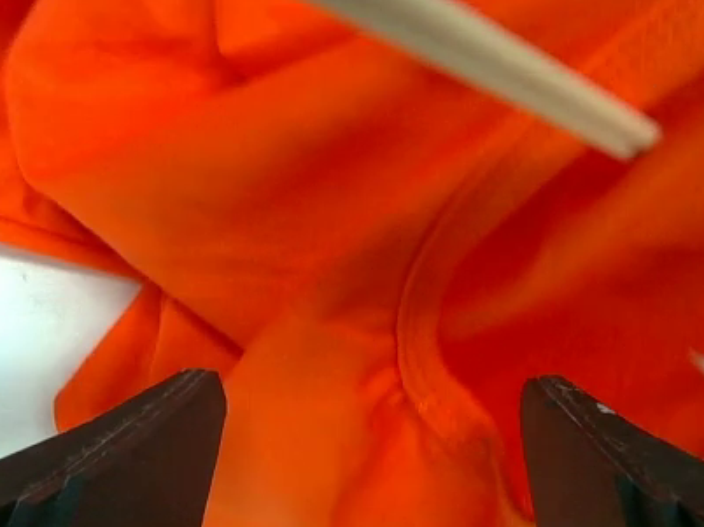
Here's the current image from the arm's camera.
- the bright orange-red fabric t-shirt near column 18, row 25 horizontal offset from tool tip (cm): 13 to the left
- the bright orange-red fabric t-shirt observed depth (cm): 23
